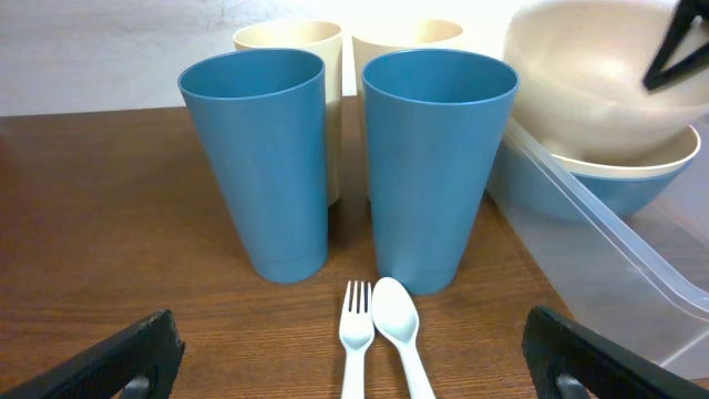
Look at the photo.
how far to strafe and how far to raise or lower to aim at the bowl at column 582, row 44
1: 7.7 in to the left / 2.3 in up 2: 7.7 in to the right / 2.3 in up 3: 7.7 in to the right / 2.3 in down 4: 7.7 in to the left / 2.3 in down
2
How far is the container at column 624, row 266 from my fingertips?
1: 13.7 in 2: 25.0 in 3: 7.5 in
3
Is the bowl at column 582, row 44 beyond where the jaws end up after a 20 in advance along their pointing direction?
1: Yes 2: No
2
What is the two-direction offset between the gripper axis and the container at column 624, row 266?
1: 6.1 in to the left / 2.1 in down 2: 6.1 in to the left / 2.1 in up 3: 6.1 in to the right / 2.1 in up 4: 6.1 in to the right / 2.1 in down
4
